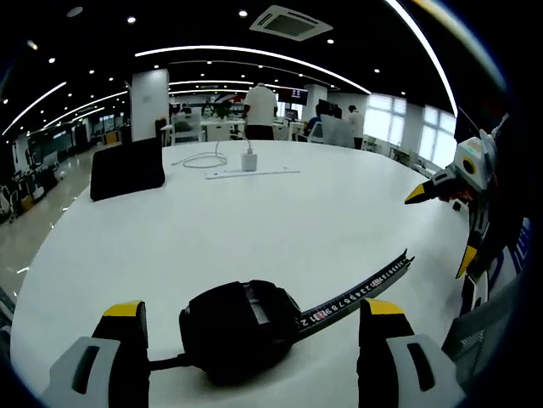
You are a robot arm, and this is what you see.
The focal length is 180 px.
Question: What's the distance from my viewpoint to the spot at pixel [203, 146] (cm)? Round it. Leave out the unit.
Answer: 84

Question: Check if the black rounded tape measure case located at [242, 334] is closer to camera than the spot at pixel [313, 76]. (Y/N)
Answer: Y

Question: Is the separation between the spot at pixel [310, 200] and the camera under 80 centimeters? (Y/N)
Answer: Y

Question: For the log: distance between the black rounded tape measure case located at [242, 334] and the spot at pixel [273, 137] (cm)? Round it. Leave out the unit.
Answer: 338

